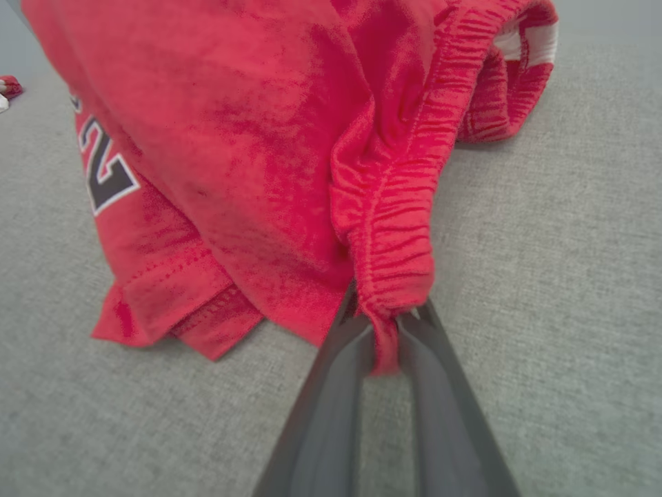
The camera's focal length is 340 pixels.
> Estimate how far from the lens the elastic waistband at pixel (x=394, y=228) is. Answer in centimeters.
8.9
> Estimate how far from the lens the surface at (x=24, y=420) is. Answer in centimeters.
12.2
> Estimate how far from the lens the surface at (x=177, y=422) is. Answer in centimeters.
10.5
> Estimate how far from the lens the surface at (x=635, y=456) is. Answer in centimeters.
6.8
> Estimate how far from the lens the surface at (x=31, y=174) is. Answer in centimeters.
23.1
